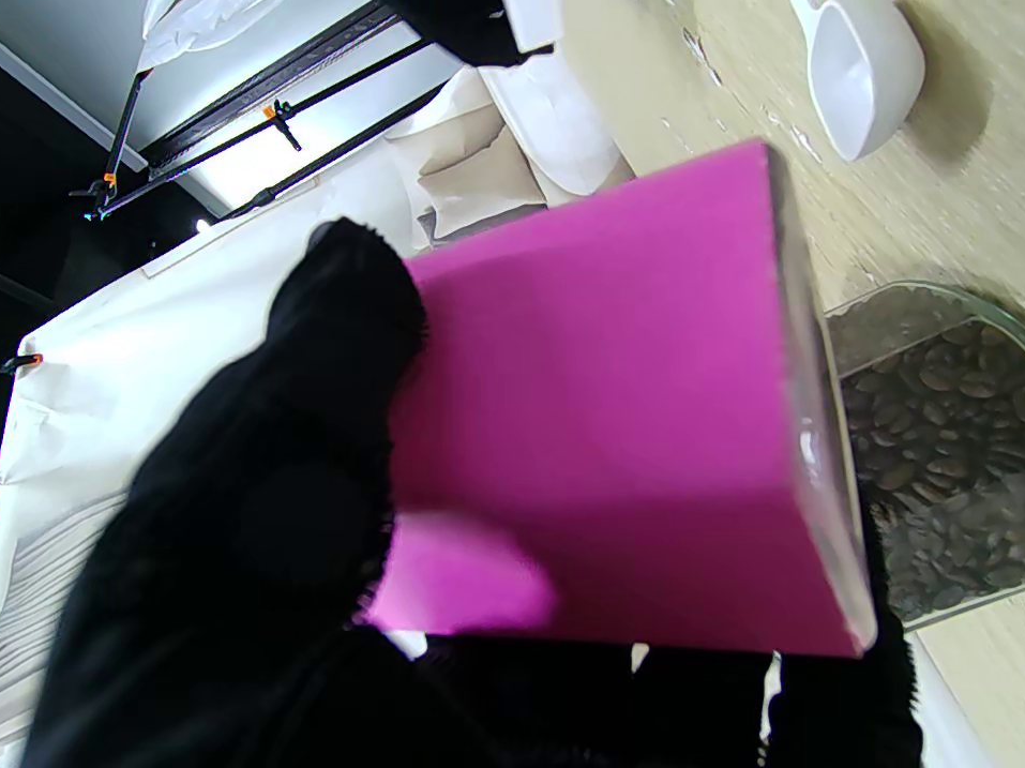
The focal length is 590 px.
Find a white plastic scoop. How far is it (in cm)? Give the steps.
Location: (859, 35)
Edges: (809, 81), (923, 56)
Span in the image = √((923 - 809)² + (81 - 56)²) = 117 px
True span ≈ 3.7 cm
Depth = focal length × true span / span in the image = 590 × 3.7 / 117 = 18.7 cm
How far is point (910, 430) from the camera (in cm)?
18.1
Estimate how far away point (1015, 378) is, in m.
0.175
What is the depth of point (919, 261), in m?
0.235
